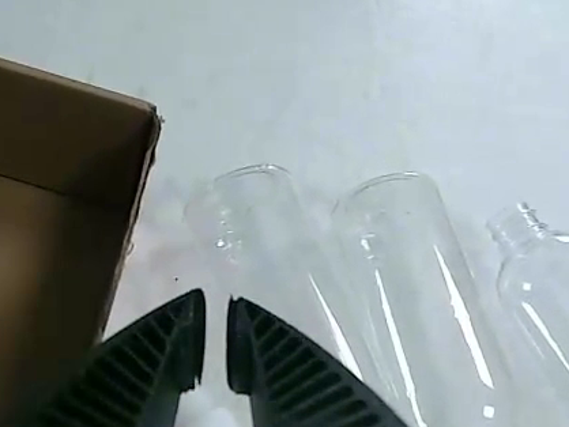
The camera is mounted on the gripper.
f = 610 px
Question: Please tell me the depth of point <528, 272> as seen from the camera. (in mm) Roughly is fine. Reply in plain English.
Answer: About 272mm.

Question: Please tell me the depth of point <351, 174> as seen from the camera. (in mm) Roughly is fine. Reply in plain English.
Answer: About 273mm.

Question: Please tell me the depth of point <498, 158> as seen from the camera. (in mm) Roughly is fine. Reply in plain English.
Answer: About 313mm.

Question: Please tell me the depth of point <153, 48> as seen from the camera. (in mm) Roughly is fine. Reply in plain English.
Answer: About 281mm.

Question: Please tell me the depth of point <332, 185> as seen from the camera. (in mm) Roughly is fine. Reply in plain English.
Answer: About 266mm.

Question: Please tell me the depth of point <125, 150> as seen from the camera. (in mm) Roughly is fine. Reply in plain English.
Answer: About 191mm.

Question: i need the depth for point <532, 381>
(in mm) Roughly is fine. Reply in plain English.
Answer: The depth is 238mm.

